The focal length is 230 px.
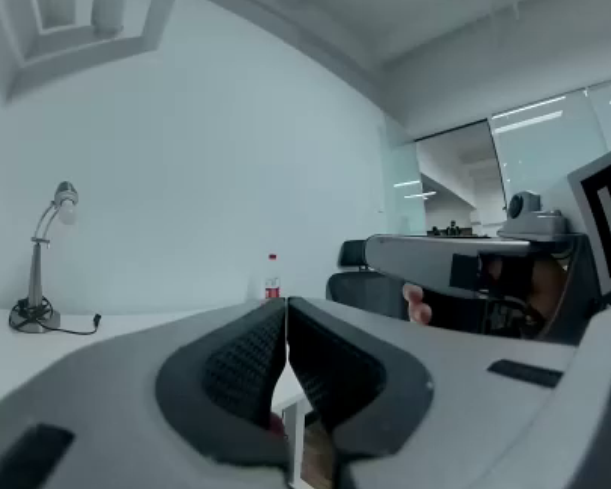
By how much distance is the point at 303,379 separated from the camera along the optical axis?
0.346 ft

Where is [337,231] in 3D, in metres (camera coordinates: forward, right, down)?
(1.497, 0.207, -0.081)

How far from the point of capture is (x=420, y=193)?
2.472 meters

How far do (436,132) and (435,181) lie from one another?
5.491 feet

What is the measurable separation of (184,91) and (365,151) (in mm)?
1465

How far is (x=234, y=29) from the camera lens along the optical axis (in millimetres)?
902

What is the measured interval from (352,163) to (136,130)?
1421 millimetres

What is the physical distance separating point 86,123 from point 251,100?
0.792m

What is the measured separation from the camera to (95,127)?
0.560m

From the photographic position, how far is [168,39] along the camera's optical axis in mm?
674

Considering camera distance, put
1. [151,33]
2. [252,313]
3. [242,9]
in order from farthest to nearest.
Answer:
[242,9]
[151,33]
[252,313]

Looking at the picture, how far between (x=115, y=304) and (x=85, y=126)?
2.181 ft

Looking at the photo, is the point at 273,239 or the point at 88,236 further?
the point at 273,239

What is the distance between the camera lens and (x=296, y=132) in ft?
4.081

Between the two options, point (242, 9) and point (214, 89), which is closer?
point (214, 89)

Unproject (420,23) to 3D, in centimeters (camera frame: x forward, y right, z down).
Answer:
(173.8, 145.3, -246.8)

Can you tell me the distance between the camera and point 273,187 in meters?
1.138

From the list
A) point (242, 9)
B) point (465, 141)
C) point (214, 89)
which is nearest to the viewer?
point (214, 89)

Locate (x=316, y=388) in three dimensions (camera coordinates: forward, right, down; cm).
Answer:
(9.6, 0.5, 6.3)

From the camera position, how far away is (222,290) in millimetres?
968

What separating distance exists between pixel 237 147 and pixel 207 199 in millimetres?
306

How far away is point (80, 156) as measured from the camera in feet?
1.783
